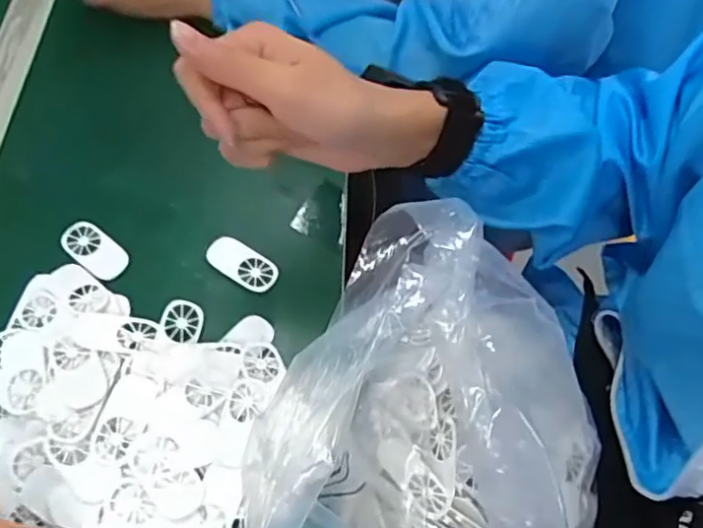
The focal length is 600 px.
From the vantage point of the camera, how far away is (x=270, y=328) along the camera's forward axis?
43.8 centimetres

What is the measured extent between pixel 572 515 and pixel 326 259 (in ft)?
0.829

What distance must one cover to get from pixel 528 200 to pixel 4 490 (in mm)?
393

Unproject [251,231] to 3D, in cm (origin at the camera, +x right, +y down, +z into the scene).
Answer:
(-8.1, -2.7, 48.3)

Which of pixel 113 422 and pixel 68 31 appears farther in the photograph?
pixel 68 31

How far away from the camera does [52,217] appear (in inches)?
18.54

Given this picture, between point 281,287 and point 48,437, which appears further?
point 281,287

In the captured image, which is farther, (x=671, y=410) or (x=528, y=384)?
(x=528, y=384)

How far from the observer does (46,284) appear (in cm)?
44.7

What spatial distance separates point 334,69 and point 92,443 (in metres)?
0.275

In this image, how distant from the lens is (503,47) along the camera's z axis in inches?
16.84

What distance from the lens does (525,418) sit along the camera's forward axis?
0.410m

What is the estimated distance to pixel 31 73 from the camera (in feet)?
1.703

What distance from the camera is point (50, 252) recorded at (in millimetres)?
461

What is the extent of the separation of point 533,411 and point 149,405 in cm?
25.9

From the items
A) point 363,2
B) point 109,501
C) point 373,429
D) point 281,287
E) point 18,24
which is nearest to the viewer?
point 109,501

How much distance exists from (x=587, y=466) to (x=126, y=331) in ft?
1.085

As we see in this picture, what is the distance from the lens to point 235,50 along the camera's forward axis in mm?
310

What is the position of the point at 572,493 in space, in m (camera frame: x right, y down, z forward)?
(0.147, 0.153, 0.397)

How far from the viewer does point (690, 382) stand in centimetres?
34.1

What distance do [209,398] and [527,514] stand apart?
0.224m

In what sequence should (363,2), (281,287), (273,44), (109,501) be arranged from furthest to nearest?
(363,2) > (281,287) > (109,501) > (273,44)

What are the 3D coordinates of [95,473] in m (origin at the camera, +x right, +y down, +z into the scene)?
(-0.159, 0.129, 0.368)
